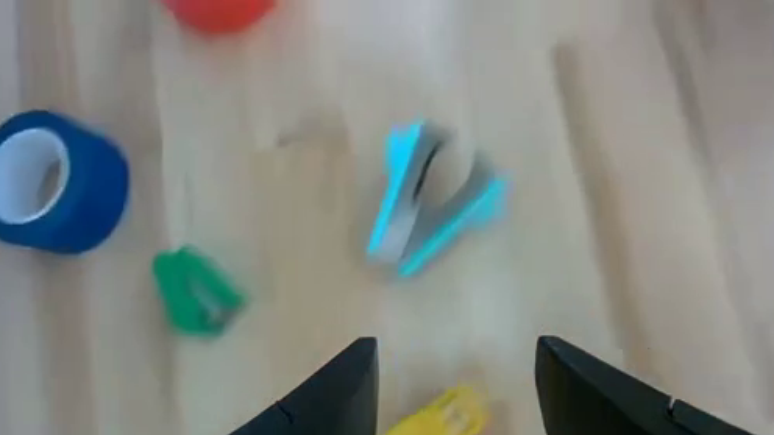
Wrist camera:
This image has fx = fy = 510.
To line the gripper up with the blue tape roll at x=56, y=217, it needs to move 16 cm to the left.
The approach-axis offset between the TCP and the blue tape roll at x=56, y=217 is 11 cm.
